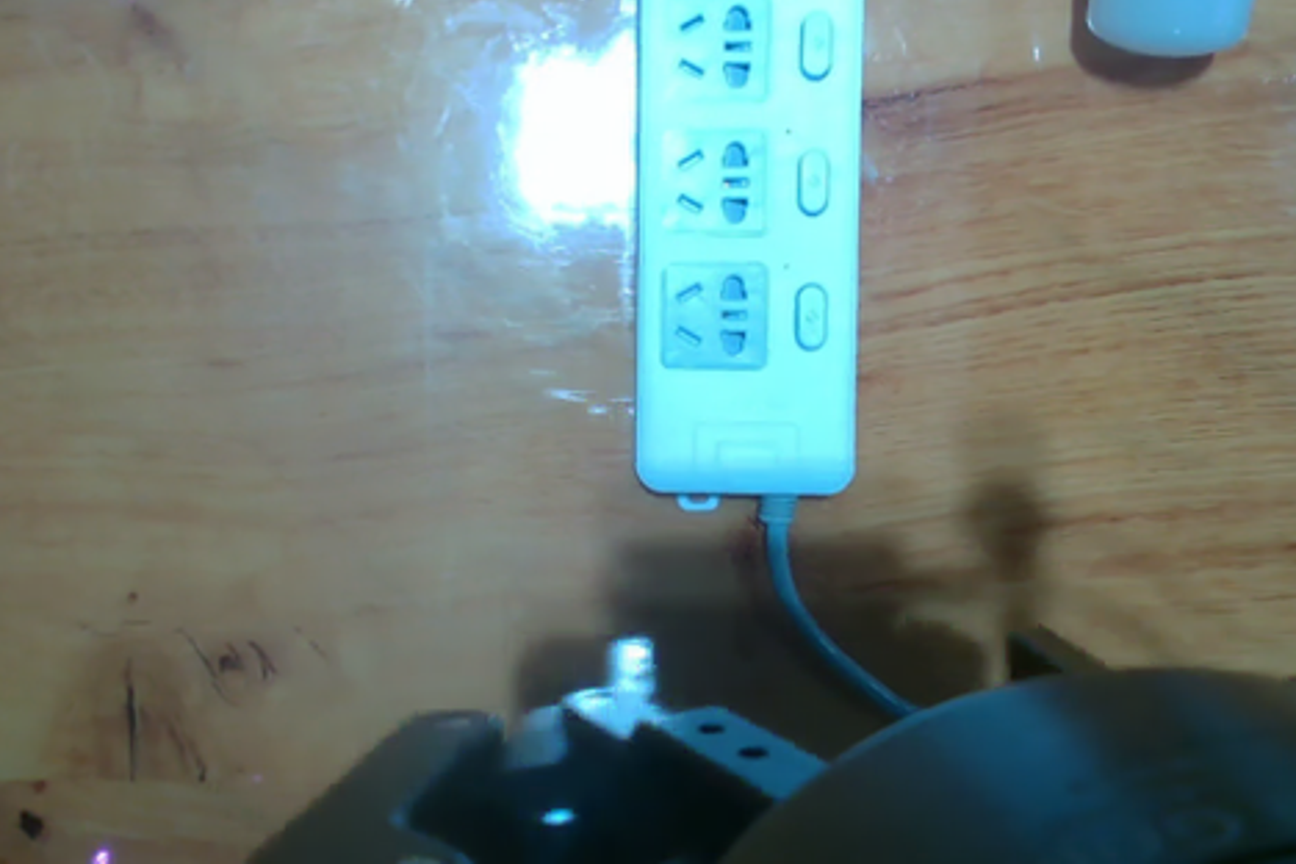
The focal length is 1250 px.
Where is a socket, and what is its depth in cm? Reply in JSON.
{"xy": [715, 294], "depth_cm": 39.5}
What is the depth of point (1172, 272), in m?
0.425
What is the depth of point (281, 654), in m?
0.432
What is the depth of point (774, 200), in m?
0.394
